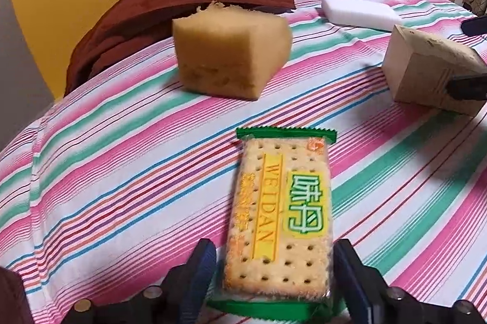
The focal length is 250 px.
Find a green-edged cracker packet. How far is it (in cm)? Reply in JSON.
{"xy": [279, 218], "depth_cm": 11.7}
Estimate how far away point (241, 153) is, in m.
0.158
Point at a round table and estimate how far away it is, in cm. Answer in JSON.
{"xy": [463, 218], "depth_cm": 12.8}
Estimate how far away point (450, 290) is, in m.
0.105
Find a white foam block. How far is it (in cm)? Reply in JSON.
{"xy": [357, 10], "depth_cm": 24.3}
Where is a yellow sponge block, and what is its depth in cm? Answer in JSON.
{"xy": [230, 55], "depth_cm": 15.5}
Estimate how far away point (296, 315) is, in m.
0.102
